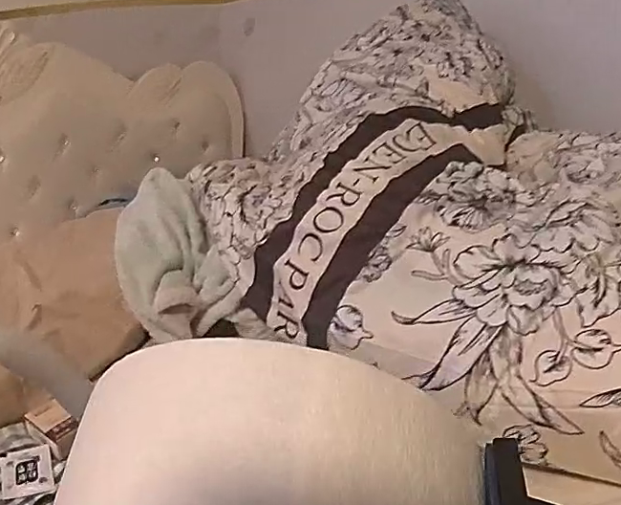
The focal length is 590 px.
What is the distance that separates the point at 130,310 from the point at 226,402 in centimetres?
77.1

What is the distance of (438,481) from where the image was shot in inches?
3.38

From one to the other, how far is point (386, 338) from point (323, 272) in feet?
0.339

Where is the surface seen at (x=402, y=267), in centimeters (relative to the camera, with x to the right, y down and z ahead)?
(9.1, 1.5, 57.9)

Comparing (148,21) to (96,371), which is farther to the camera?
(148,21)

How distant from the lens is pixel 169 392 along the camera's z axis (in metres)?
0.090

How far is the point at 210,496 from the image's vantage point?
0.251 ft

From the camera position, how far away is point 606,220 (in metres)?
0.551

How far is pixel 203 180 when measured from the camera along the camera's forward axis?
83.8cm

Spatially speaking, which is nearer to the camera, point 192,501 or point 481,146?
point 192,501

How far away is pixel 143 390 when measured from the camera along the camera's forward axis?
9.2 cm

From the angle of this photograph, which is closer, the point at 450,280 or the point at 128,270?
the point at 450,280

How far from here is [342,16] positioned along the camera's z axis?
1.506 metres

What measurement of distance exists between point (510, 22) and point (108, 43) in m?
1.096

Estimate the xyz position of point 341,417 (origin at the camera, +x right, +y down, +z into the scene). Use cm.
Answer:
(0.4, 2.4, 8.6)

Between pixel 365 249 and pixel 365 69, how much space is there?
1.396 ft

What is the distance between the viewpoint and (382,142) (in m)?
0.681

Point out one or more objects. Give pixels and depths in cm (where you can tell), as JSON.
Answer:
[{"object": "tube", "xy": [30, 362]}, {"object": "wide white tape roll", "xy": [268, 453], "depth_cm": 8.0}]
